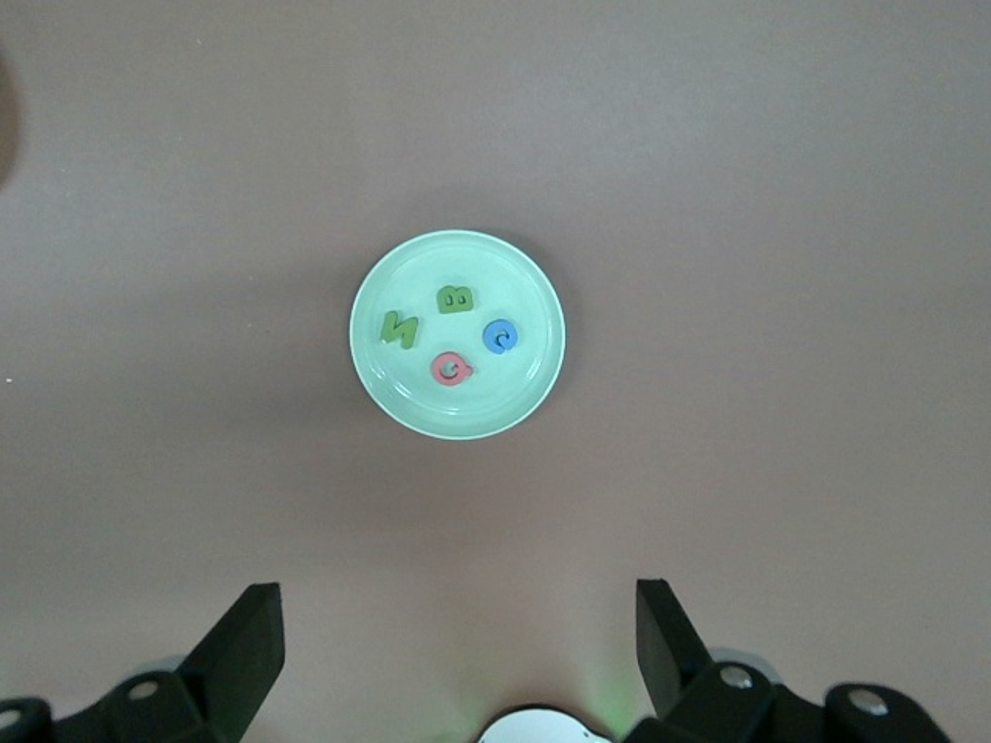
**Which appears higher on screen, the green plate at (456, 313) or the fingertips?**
the green plate at (456, 313)

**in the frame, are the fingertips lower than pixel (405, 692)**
no

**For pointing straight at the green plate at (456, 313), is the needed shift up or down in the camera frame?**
up

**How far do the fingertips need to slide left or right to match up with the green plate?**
left by 1.0 inches

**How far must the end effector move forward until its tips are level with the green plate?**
~16.3 inches

